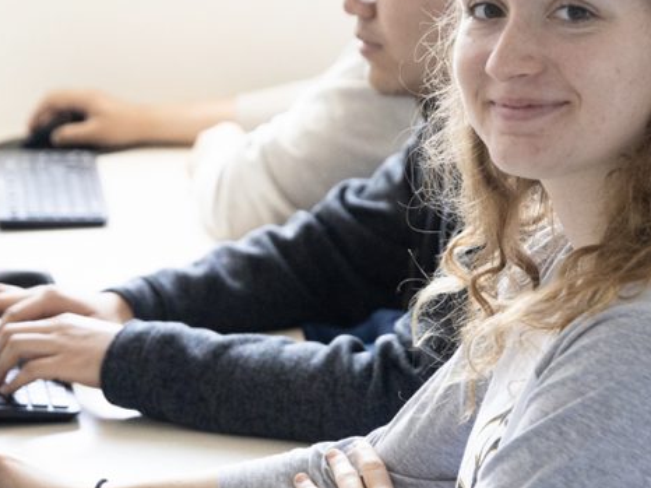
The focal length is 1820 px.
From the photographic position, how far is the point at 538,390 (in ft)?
3.90

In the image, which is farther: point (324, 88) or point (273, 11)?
point (273, 11)

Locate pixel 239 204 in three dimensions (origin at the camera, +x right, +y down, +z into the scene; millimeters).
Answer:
(-112, -51, 2372)

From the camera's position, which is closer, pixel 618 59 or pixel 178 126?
pixel 618 59

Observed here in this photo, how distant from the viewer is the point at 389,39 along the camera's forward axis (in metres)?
2.02

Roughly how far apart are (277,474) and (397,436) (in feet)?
0.35

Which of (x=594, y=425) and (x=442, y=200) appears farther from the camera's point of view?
(x=442, y=200)

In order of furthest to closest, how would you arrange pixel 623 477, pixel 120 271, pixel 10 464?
pixel 120 271, pixel 10 464, pixel 623 477

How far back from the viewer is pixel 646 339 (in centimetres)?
115

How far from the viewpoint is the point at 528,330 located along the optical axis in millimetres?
1341

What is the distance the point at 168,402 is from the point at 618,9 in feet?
2.29

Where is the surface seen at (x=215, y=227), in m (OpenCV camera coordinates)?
(-0.15, -0.02, 2.41)

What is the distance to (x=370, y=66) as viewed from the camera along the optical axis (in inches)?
85.8

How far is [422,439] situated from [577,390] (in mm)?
361

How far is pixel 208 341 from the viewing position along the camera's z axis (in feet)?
5.89

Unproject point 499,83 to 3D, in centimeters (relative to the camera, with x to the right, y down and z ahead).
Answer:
(12, -12, 131)

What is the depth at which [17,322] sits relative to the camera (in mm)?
1898

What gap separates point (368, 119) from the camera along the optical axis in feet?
7.45

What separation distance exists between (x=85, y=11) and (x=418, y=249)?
128 centimetres

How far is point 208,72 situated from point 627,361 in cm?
202

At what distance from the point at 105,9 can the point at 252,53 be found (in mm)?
260

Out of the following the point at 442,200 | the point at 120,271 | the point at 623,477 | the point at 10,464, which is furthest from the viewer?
the point at 120,271

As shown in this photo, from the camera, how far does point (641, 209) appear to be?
1.26 metres
